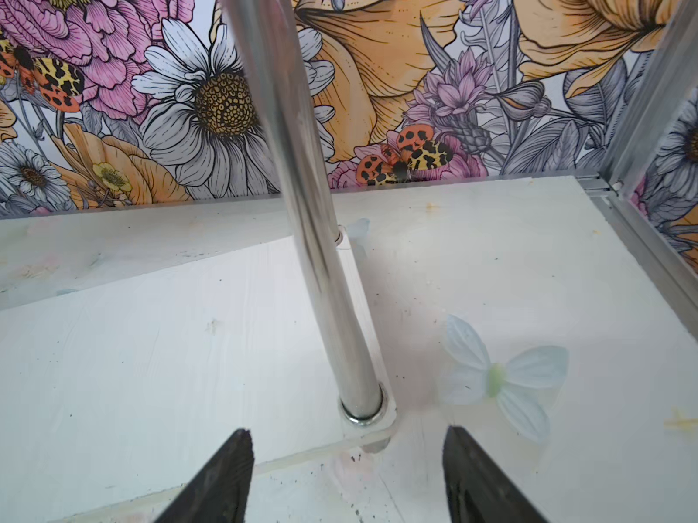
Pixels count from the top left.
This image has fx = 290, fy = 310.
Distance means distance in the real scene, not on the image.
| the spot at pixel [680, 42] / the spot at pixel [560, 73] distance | 11 centimeters |
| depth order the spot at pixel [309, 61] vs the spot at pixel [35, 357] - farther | the spot at pixel [309, 61] |
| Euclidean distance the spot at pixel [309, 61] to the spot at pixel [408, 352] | 37 centimeters |
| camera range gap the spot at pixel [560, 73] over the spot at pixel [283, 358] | 17 centimeters |
